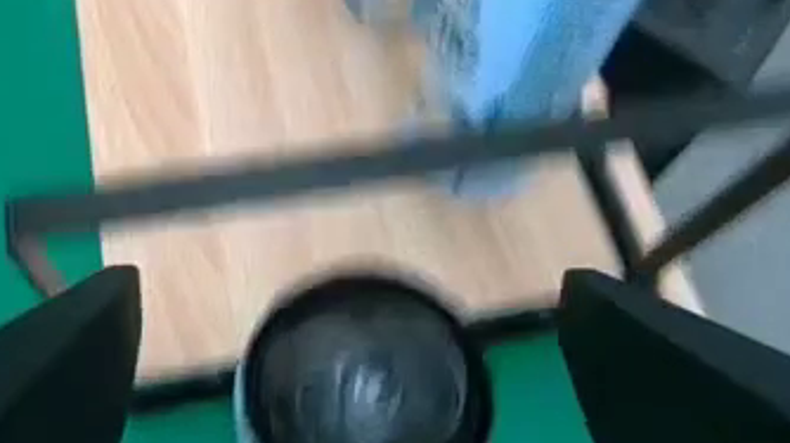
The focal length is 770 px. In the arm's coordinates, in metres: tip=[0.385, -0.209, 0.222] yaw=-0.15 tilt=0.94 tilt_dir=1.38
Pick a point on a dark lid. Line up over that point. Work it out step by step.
Dark lid: pixel (365, 380)
Spot straight below the gripper: (317, 413)
Gap right in the picture ≈ 0.010 m
Gap up in the picture ≈ 0.007 m
Picture right, in the arm's axes = (cos(yaw), sin(yaw)) = (cos(-0.15), sin(-0.15)) = (0.989, -0.149)
Picture up, in the arm's axes = (-sin(yaw), cos(yaw)) = (0.149, 0.989)
Move = gap right · picture right + gap up · picture up = 0.010 · (0.989, -0.149) + 0.007 · (0.149, 0.989) = (0.011, 0.005) m
New position = tip + move = (0.385, -0.209) + (0.011, 0.005) = (0.396, -0.204) m
Length of the move = √(0.011² + 0.005²) = 0.012 m
Lined up before the move (within 0.02 m)? 0.012 < 0.02, so yes
